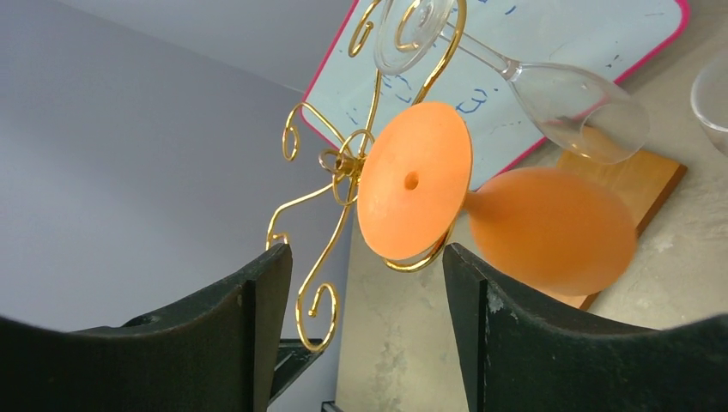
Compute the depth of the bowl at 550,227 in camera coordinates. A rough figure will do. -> 0.20 meters
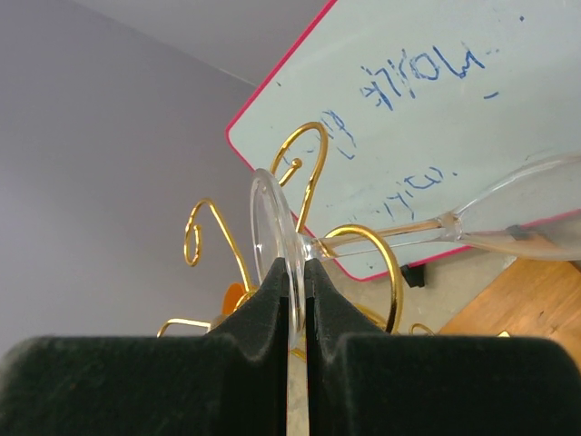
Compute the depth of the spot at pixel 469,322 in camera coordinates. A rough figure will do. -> 0.43 meters
